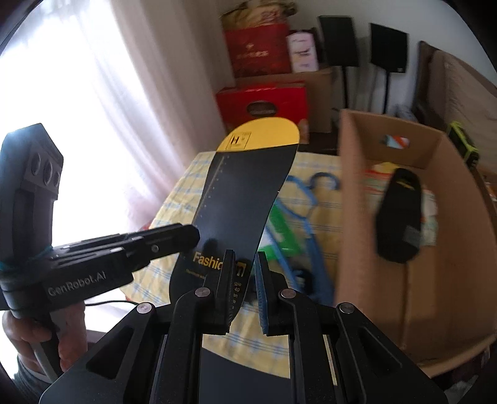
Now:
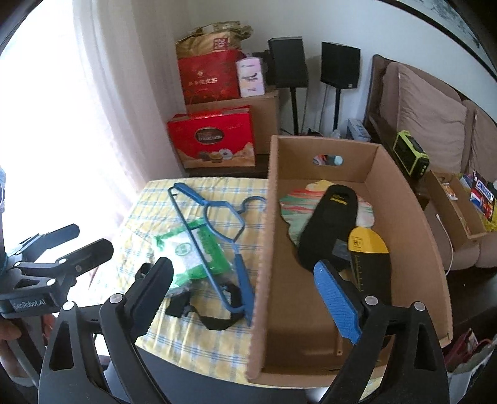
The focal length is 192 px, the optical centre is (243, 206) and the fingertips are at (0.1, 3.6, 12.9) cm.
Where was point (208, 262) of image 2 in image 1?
[280, 242]
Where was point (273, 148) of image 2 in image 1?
[348, 123]
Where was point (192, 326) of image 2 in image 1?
[256, 316]
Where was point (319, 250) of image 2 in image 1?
[391, 235]
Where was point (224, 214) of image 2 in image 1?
[291, 189]
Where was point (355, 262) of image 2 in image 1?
[422, 250]
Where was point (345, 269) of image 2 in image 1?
[414, 257]
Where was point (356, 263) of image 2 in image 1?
[423, 252]
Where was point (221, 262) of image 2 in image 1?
[292, 243]
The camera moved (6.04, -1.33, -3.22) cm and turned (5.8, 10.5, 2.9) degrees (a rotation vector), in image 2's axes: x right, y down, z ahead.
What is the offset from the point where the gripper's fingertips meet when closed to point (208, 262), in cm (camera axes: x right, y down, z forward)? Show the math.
Match in image 1: (280, 242)
Lens distortion: small
Corrected for the turn = (280, 242) rotated by (-5.8, -10.5, -2.9) degrees = (247, 261)
Parallax in x = 247 - 208 = 39 px
Pixels from centre = 247 - 243 = 4 px
Depth = (focal length * move right - pixels from centre * move ahead) / parallax = (192 * 6.04 - 4 * (-3.22)) / 39 = (1159.68 - (-12.88)) / 39 = 1172.56 / 39 = 30.1 cm
Right of the camera ~ -5.6 cm
Down from the camera ~ 9.0 cm
From the fingertips = (right, down, depth) - fingertips = (-5.6, 9.0, 30.1) - (0.1, 3.6, 12.9) = (-5.7, 5.4, 17.2) cm
Would closing now pinch that exact spot? no
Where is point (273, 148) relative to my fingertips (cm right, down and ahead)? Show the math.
Match in image 1: (348, 123)
Lens distortion: too large to triangulate
Depth ~ 32.5 cm
Right of the camera ~ 5.4 cm
Down from the camera ~ -10.3 cm
From the fingertips = (right, down, depth) - fingertips = (5.4, -10.3, 32.5) - (0.1, 3.6, 12.9) = (5.3, -13.9, 19.6) cm
Would closing now pinch that exact spot? no
